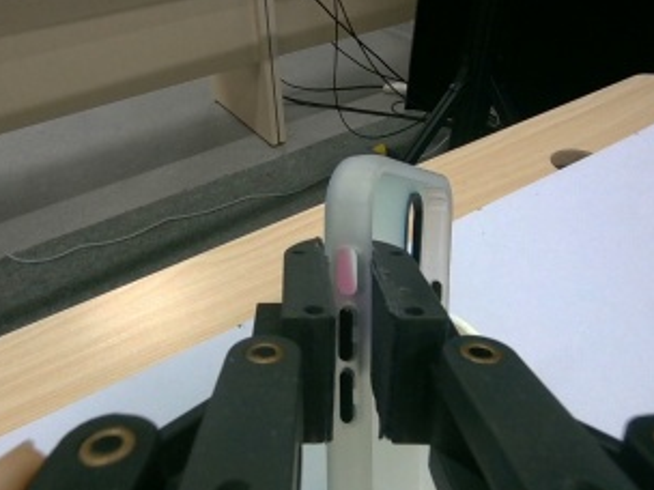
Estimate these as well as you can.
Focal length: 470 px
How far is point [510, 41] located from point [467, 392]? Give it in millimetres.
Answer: 1451 millimetres
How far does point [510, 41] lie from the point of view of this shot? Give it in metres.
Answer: 1.302 metres
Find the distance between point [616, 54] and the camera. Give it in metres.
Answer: 1.085 metres
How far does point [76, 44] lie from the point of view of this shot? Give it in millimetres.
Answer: 1231 millimetres
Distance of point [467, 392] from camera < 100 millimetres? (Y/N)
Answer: Y
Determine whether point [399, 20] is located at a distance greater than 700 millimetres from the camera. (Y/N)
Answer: Y
